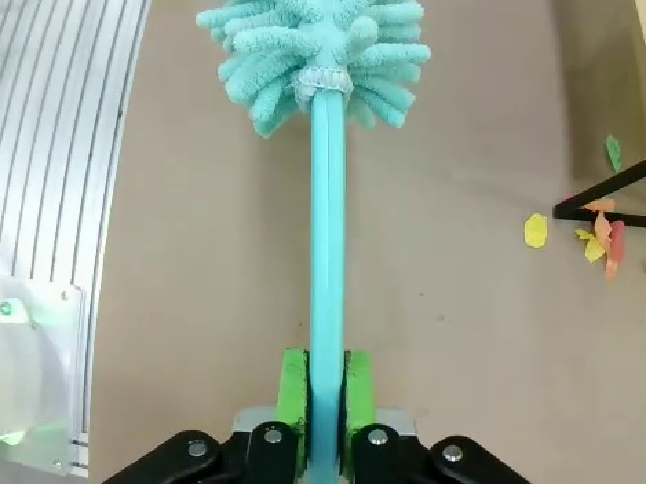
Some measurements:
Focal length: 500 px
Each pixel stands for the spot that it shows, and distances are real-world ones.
Between point (55,237) and point (619,68), the distance is 646 millimeters.
Compared with point (619,68), point (55,237) is farther from the lens by 172 millimeters.
Between point (588,381) and point (261,62), the one lying at greater depth is point (588,381).
The depth at point (613,231) is 371 millimeters.
